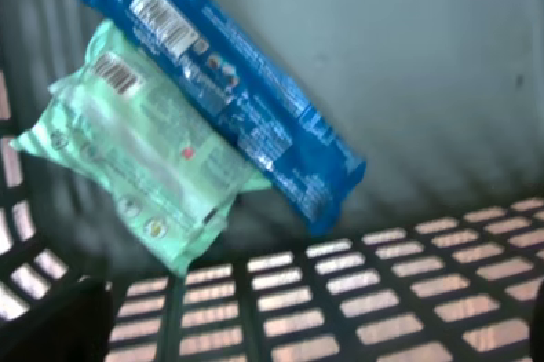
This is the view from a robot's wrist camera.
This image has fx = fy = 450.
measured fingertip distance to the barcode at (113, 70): 7.9 inches.
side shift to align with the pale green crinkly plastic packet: Left 4.1 inches.
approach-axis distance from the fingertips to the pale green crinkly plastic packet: 5.9 inches.
